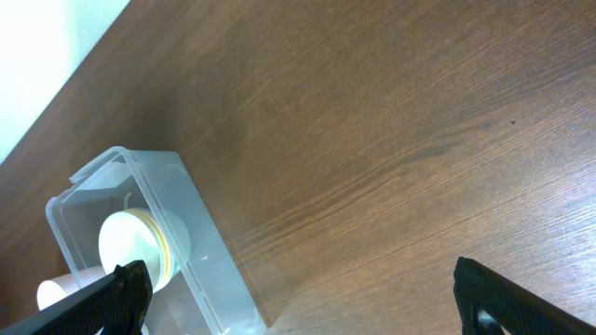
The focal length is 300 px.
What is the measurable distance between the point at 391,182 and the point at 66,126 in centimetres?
56.5

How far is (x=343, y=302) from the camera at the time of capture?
1.231ft

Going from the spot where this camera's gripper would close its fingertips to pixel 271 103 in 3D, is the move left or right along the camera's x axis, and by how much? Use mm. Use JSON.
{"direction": "left", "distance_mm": 30}

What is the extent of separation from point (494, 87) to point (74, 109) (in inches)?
24.78

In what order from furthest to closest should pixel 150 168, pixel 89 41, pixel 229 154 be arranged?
pixel 89 41, pixel 229 154, pixel 150 168

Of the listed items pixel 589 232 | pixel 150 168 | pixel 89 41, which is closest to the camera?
pixel 589 232

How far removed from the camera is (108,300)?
7.5 cm

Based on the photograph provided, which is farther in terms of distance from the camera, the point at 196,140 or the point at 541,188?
the point at 196,140

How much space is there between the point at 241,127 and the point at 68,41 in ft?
1.095

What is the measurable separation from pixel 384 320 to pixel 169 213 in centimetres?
28.8

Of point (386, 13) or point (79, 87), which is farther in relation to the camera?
point (79, 87)

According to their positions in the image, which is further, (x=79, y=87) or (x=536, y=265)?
(x=79, y=87)

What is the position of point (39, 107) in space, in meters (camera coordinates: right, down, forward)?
(-0.480, -0.111, 0.561)

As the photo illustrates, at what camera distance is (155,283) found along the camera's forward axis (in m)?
0.390

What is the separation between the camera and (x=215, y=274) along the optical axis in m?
0.387

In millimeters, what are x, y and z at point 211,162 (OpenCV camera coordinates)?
(-118, -6, 427)

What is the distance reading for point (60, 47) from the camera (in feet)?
1.579

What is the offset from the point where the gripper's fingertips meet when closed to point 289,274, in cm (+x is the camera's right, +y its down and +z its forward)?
(-0.8, 10.9, 30.5)

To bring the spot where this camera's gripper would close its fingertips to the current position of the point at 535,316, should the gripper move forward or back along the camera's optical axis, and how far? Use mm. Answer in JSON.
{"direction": "back", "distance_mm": 32}

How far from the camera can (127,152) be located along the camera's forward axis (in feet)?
1.168

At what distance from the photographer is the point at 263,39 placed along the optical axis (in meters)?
0.379

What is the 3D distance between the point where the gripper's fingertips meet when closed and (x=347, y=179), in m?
0.270

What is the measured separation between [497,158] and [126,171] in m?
0.470

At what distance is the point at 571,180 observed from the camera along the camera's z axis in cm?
27.8

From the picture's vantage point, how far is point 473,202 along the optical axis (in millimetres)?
310

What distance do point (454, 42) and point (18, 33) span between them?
1.946 feet

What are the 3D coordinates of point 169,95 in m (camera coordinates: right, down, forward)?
(-0.186, -0.105, 0.444)
